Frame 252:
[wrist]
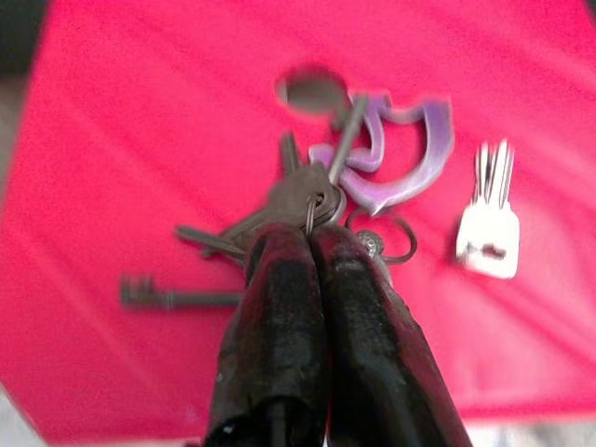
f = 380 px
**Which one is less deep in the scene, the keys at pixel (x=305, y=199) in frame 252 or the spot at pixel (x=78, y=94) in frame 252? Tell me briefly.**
I'd say the keys at pixel (x=305, y=199) in frame 252.

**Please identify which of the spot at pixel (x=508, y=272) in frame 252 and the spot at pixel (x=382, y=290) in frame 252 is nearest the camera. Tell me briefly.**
the spot at pixel (x=382, y=290) in frame 252

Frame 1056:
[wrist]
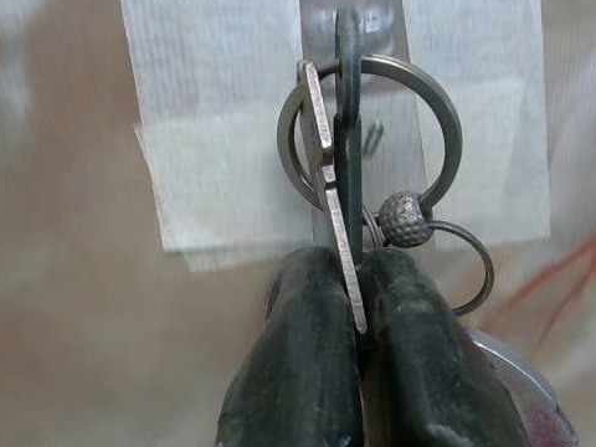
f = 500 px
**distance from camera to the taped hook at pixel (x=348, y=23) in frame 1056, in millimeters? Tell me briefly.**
Somewhere near 98 mm.

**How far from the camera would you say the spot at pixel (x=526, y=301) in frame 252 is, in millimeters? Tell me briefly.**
Roughly 117 mm.

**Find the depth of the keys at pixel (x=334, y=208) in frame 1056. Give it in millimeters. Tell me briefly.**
105 mm, roughly.

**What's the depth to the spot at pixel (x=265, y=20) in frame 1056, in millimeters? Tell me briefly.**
Roughly 100 mm from the viewpoint.

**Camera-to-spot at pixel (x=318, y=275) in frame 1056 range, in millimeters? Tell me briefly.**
I'd estimate 95 mm.

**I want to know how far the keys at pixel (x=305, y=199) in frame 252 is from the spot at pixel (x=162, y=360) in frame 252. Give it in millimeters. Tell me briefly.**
That's roughly 70 mm.

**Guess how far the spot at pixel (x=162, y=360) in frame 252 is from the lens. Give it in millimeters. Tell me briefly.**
It's roughly 121 mm from the lens.

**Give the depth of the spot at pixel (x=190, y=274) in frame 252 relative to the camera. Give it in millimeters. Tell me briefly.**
Roughly 129 mm from the viewpoint.

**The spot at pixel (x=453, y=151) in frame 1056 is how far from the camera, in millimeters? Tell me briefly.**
106 mm.

